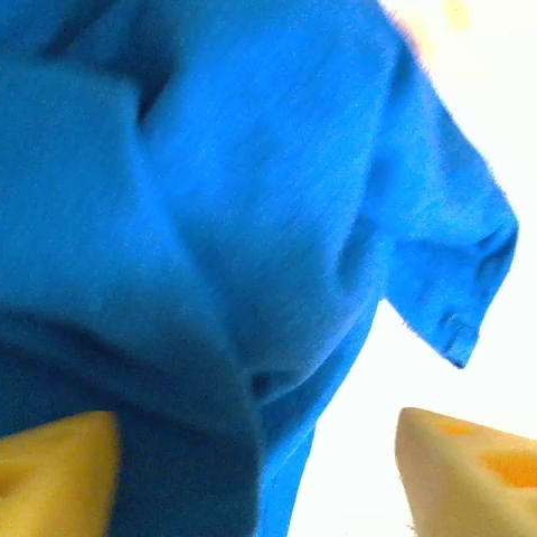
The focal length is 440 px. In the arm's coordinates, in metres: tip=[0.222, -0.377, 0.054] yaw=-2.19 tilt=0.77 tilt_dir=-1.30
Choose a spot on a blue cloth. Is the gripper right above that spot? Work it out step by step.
Blue cloth: at (159, 206)
Where the gripper would land: (229, 419)
Offset right in the picture ≈ -0.015 m
Offset up in the picture ≈ 0.052 m
Picture right, in the arm's axes = (cos(yaw), sin(yaw)) = (cos(-2.19), sin(-2.19)) = (-0.580, -0.814)
Picture up, in the arm's axes = (-sin(yaw), cos(yaw)) = (0.814, -0.580)
Move = offset right × picture right + offset up × picture up = -0.015 × (-0.580, -0.814) + 0.052 × (0.814, -0.580) = (0.051, -0.018) m
Target = tip + move = (0.222, -0.377) + (0.051, -0.018) = (0.273, -0.395) m
Length of the move = √(0.051² + (-0.018)²) = 0.054 m
Lined up (within 0.02 m)? 0.054 ≥ 0.02, so no
